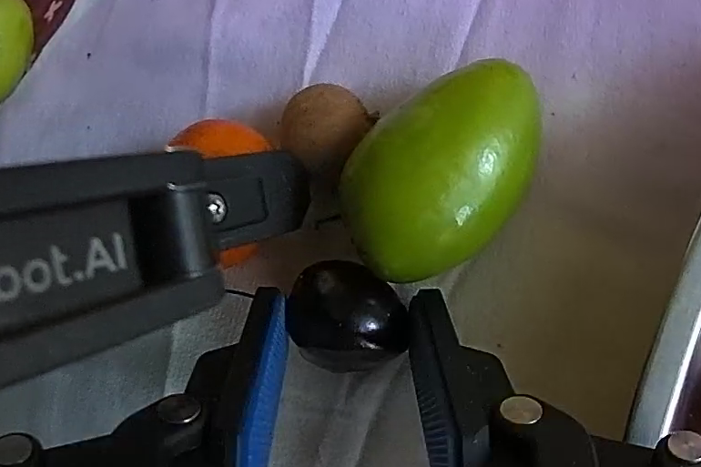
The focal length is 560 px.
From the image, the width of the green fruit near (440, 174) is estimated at 3.3 cm.
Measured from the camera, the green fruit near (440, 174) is 10.9 cm away.
